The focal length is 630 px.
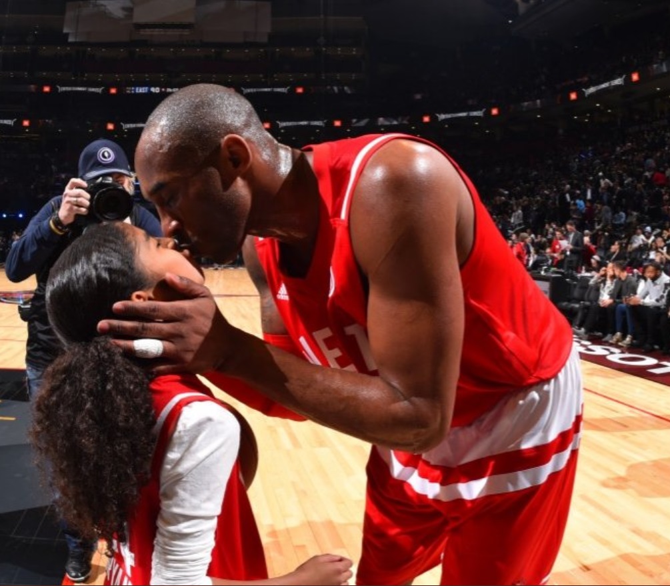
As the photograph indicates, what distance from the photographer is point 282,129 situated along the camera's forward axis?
1009 inches

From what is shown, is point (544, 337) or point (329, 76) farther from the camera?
point (329, 76)

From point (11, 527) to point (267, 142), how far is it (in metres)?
2.46

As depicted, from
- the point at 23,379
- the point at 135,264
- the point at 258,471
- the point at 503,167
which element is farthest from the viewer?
the point at 503,167

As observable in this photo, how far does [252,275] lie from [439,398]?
2.37ft

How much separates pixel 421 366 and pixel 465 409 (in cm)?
39

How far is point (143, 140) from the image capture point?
1.13 metres

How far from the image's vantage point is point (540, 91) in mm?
22844

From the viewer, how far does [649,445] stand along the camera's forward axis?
13.6 feet

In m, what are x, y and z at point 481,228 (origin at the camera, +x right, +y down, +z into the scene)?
(0.26, -0.11, 1.10)

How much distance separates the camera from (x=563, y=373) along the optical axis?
133 cm

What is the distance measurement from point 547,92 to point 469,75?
5.28 metres

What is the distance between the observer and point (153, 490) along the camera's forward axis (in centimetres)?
100

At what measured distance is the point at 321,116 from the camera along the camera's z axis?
2572 cm

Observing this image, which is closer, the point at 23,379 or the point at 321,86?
the point at 23,379

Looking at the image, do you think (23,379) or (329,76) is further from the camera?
(329,76)

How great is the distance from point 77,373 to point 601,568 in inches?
92.8

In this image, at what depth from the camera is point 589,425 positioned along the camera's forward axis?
461 cm

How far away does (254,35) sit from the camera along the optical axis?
2292 centimetres

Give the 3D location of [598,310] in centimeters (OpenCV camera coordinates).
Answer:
(336, 22, 800)

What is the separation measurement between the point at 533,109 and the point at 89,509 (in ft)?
78.6

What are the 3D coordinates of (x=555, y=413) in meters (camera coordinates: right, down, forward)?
(0.46, 0.25, 1.31)

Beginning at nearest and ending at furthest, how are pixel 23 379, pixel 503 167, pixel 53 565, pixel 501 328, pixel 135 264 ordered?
pixel 135 264 → pixel 501 328 → pixel 53 565 → pixel 23 379 → pixel 503 167
